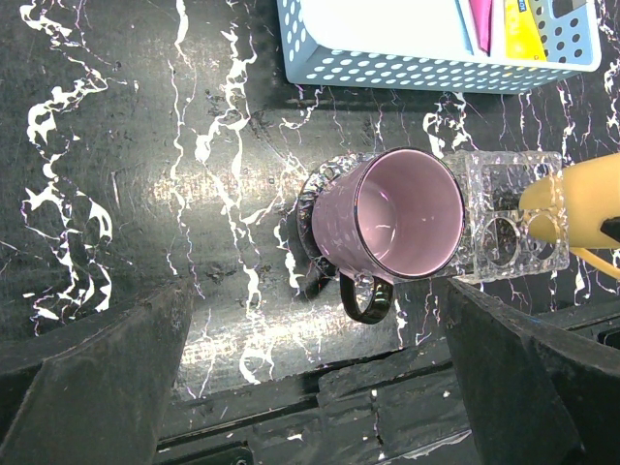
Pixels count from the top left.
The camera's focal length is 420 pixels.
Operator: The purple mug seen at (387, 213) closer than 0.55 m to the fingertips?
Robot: yes
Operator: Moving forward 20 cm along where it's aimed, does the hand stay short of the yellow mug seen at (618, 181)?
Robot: no
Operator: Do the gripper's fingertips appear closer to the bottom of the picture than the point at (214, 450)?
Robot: no
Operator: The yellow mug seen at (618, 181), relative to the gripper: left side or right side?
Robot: right
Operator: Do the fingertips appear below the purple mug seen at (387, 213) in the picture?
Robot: yes
